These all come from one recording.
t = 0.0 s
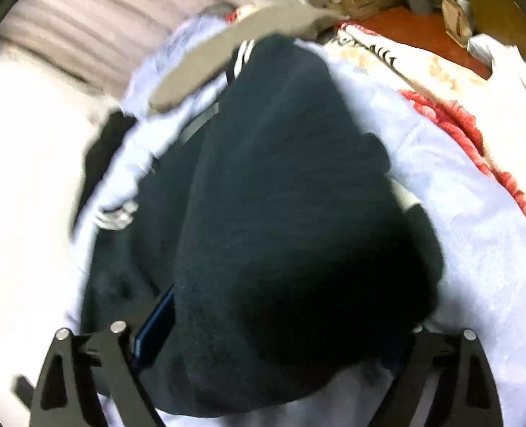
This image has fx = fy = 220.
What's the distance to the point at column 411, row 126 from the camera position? about 117 mm
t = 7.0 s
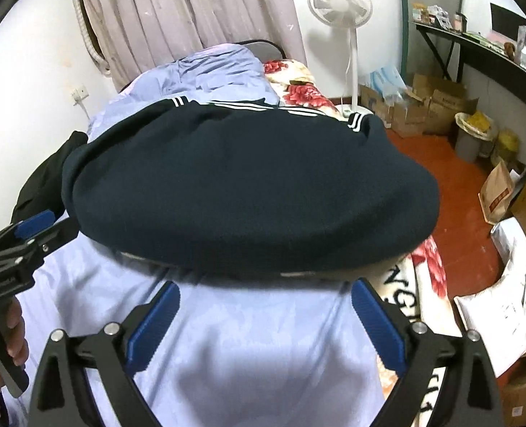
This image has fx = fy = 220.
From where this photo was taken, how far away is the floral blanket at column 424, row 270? about 226 mm
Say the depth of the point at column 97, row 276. about 243 mm
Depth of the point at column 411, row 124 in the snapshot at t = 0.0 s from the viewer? about 118 mm
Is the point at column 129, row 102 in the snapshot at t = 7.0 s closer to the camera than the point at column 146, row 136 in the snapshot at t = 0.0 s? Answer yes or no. no
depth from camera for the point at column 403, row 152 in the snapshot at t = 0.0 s about 113 mm
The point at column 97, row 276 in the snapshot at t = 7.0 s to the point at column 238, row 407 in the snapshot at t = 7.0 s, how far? about 256 mm
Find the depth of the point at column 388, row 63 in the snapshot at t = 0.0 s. about 223 mm
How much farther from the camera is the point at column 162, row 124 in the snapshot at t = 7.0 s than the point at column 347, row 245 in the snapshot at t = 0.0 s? 242 mm
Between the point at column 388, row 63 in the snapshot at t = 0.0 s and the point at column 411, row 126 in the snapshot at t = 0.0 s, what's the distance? about 204 mm
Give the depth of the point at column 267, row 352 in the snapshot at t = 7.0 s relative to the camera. about 167 mm
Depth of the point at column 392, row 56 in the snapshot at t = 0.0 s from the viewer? about 212 mm
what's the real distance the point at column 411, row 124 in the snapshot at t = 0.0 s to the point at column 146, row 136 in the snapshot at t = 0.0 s about 553 mm
